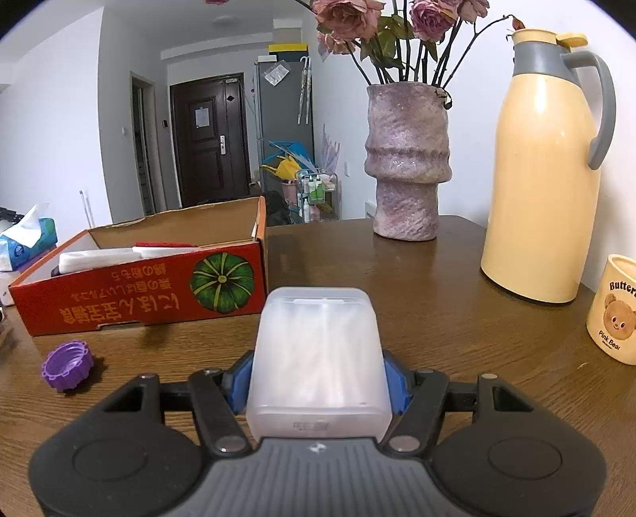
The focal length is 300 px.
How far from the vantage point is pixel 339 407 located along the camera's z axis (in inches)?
3.81

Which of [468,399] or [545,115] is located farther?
[545,115]

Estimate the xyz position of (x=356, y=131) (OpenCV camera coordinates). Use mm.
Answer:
(202, -840, 1439)

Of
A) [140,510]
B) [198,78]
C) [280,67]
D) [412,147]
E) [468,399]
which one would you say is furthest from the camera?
[198,78]

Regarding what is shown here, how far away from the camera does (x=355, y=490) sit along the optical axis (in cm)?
4.3

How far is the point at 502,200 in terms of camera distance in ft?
0.899

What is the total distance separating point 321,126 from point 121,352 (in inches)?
97.18

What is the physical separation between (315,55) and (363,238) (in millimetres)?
2521

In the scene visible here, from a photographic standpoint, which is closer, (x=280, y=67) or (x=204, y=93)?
(x=280, y=67)

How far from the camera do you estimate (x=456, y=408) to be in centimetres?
8.6

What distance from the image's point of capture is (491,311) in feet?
0.858

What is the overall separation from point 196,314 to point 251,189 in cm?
435.8

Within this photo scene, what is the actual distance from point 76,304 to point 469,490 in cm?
34.0

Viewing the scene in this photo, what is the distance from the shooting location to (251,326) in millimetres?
261

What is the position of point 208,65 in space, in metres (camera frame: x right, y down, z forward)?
(-1.681, -3.372, 3.342)

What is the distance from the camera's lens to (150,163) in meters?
3.241

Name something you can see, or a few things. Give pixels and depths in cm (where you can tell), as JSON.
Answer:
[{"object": "bear mug", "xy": [613, 310]}, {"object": "cream thermos", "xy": [545, 167], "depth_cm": 21.1}]

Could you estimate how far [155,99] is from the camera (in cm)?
301.8
